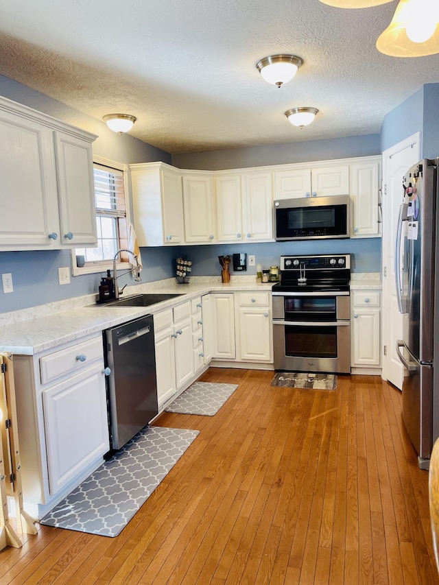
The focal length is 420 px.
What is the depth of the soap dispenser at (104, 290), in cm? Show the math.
Opposite edges: (106, 277), (103, 303)
Physical size ≈ 21.4 cm
Size in the image = √((106 − 103)² + (303 − 277)²) = 26 px
Depth = focal length × physical size ÷ size in the image = 420 × 21.4 ÷ 26 = 345.7 cm
